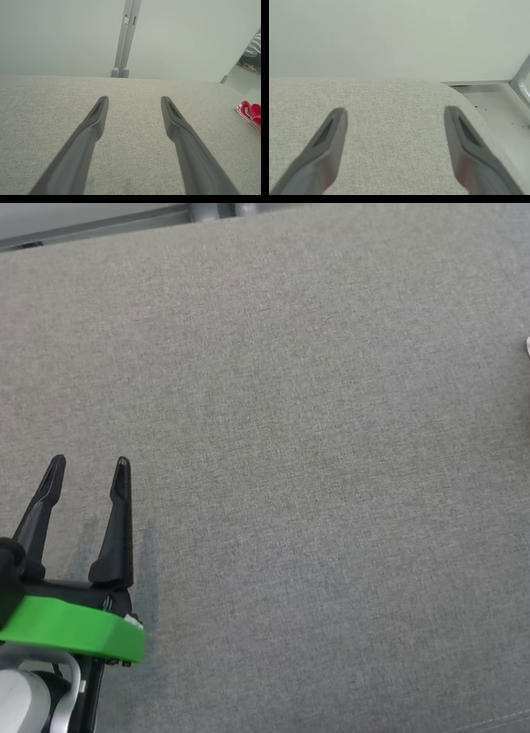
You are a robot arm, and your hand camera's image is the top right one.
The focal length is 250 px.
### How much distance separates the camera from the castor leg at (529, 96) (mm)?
945 millimeters

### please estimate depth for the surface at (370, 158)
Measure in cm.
24.8 centimeters

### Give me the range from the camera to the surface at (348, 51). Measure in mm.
549 millimeters

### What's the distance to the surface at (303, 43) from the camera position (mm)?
507 millimeters

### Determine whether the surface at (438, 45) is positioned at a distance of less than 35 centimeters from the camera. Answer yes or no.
No

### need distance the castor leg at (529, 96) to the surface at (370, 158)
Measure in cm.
86.9 centimeters

